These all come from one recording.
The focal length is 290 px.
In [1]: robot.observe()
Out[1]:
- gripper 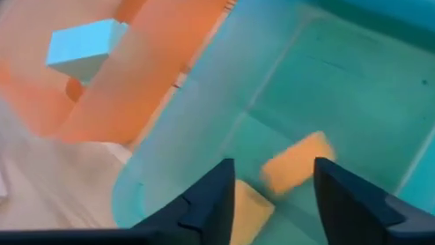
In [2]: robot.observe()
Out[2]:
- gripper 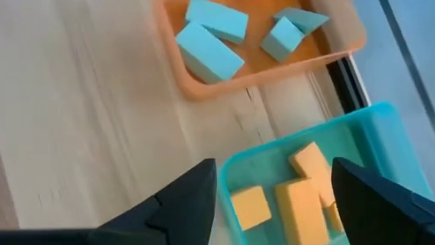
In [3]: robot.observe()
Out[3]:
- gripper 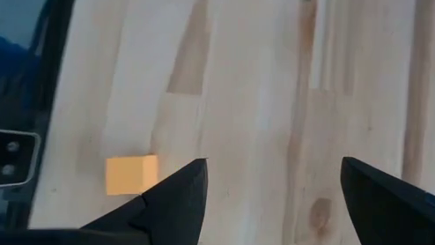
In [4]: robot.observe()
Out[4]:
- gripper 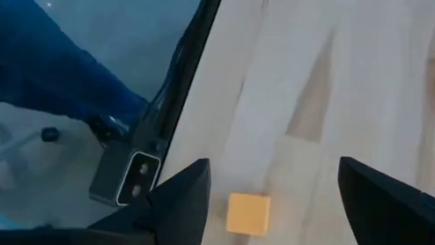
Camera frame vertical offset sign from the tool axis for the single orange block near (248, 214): Down.
